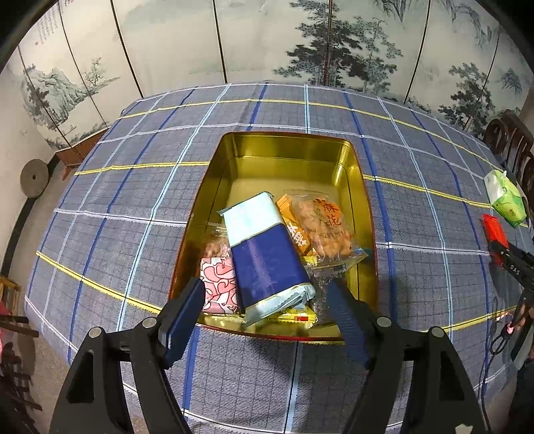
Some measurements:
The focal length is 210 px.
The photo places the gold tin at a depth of 9.6 inches.
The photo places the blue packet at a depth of 6.5 inches.
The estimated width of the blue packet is 2.1 inches.
